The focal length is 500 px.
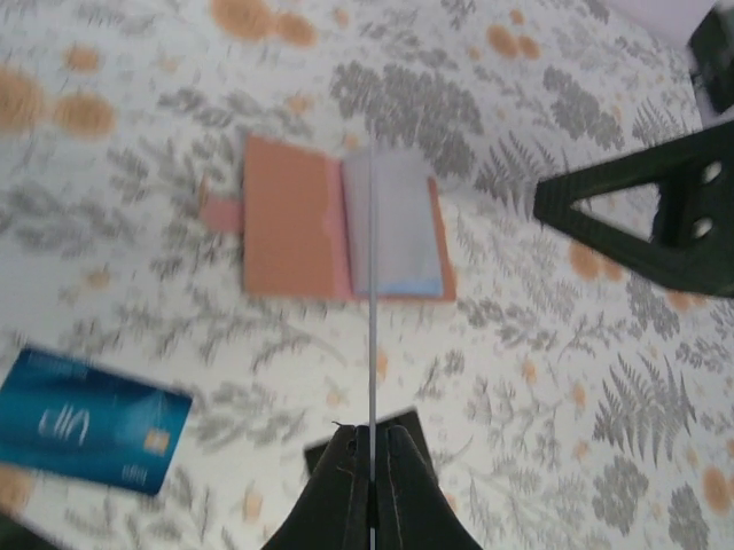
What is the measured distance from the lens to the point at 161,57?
0.317m

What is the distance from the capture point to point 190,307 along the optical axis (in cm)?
28.2

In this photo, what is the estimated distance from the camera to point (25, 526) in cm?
21.9

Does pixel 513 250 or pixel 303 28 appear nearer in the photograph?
pixel 303 28

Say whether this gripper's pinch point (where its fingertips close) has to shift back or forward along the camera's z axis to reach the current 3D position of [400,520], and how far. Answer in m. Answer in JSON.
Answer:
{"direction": "back", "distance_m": 0.035}

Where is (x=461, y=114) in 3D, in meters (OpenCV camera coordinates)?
(0.085, -0.144, 0.444)

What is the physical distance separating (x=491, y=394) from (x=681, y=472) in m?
0.230

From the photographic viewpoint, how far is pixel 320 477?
7.2cm

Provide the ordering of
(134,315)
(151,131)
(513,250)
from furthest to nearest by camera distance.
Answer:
(513,250) → (151,131) → (134,315)

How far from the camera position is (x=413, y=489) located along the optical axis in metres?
0.067

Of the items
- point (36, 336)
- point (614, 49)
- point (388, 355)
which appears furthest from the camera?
point (614, 49)

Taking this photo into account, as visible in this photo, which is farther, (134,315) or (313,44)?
(313,44)

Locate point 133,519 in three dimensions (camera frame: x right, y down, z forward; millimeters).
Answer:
(-114, 119, 239)

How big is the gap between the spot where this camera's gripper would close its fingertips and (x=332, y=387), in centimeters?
21.9

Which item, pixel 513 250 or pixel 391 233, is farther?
pixel 513 250

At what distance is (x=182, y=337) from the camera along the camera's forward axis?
0.275 m

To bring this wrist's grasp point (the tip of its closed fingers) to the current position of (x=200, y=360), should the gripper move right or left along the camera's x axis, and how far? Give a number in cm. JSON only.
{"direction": "left", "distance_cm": 9.5}

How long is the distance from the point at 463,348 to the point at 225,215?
0.194 metres

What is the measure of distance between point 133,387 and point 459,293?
23.4 centimetres

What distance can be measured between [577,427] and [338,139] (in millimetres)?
298

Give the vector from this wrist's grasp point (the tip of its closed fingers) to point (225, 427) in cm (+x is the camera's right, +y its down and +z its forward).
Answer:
(-7.9, 5.0, 17.7)

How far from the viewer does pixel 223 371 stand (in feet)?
0.920

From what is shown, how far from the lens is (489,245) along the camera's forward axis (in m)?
0.413

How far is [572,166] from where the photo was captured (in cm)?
50.4

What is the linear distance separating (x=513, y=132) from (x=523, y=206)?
7.8 cm

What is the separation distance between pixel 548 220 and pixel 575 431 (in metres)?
0.252

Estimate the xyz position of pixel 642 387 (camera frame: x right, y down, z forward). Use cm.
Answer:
(25.5, 10.5, 45.8)
